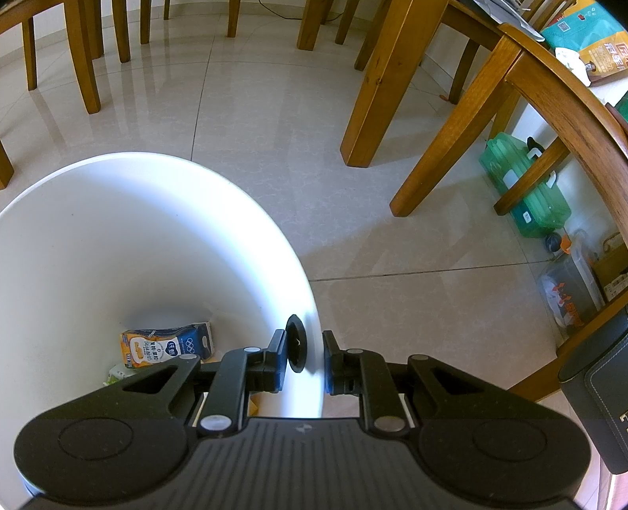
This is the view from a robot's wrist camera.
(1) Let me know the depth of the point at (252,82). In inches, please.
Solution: 28.0
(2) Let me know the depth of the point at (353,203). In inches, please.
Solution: 21.4
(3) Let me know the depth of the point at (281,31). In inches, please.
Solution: 40.4
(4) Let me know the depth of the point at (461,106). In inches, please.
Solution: 13.5
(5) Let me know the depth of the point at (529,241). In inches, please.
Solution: 26.2
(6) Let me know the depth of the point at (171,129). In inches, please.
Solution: 21.3
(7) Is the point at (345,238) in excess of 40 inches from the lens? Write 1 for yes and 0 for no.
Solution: 0
